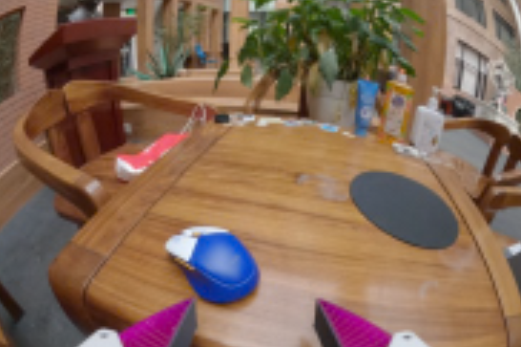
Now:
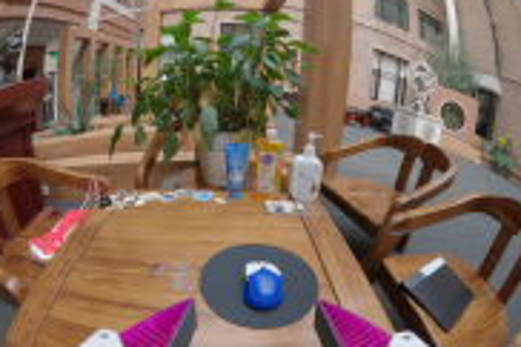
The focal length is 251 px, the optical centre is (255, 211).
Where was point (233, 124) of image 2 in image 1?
[347, 73]
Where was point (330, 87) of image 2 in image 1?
[429, 62]
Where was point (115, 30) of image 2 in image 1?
out of view
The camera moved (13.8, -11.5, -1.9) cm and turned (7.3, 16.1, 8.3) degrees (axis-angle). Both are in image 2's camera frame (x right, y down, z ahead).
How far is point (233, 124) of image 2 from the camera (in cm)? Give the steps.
Match in image 1: (347, 73)
Lens distortion: too large to triangulate
Depth ≈ 107.3 cm
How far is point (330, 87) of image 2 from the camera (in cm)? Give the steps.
Match in image 1: (429, 62)
Lens distortion: too large to triangulate
Depth ≈ 154.4 cm
